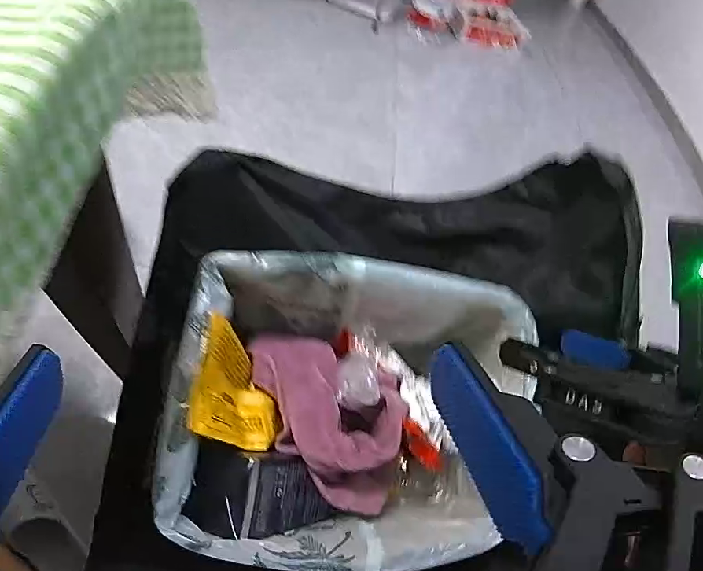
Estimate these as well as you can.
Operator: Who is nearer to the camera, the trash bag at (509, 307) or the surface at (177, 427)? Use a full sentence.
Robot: Weighing the trash bag at (509, 307) against the surface at (177, 427) for camera distance, the nearer is the surface at (177, 427).
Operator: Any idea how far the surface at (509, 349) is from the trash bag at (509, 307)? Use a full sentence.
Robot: The vector from the surface at (509, 349) to the trash bag at (509, 307) has a length of 10.0 cm.
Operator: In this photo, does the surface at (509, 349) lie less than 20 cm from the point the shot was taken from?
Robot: no
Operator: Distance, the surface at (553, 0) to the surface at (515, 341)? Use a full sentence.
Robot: The surface at (553, 0) and the surface at (515, 341) are 314.0 cm apart.
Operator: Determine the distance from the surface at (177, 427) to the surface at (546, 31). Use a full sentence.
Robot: The distance separating the surface at (177, 427) and the surface at (546, 31) is roughly 262.1 cm.
